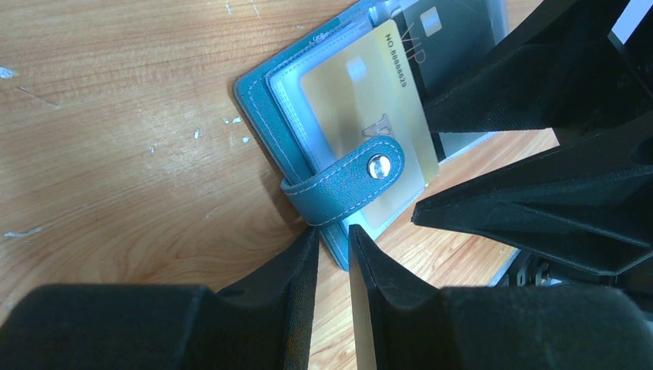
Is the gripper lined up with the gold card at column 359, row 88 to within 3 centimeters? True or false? False
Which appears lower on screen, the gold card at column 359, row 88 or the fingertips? The fingertips
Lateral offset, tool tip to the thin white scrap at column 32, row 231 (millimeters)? Left by 77 millimeters
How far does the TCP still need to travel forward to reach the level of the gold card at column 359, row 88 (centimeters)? 4.4 centimeters
